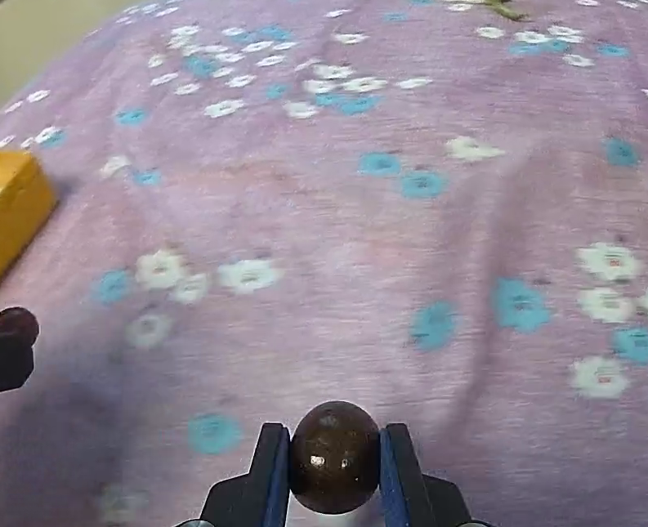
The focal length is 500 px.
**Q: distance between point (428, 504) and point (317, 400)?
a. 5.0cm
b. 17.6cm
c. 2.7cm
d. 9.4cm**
d

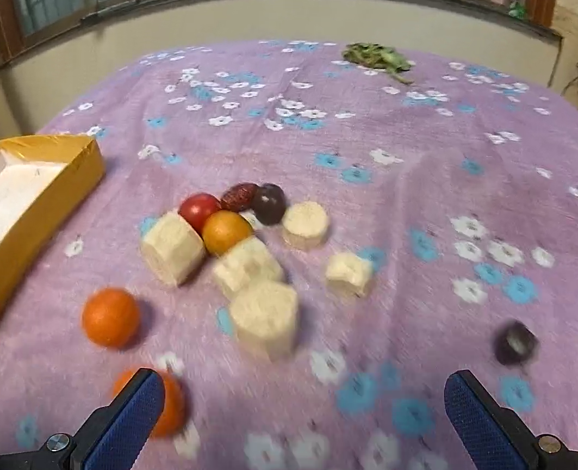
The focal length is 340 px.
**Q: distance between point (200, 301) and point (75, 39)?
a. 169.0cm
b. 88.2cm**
a

